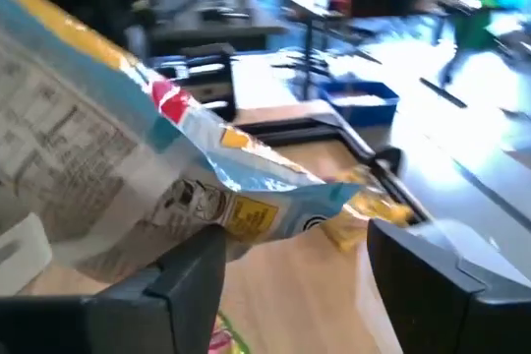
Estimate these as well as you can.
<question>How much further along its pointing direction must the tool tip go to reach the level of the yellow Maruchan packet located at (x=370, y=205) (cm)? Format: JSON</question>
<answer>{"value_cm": 30.4}</answer>
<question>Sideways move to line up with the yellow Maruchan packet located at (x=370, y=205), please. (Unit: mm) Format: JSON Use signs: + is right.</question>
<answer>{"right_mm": 127}</answer>
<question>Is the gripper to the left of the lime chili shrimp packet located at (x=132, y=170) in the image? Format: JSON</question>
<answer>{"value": false}</answer>
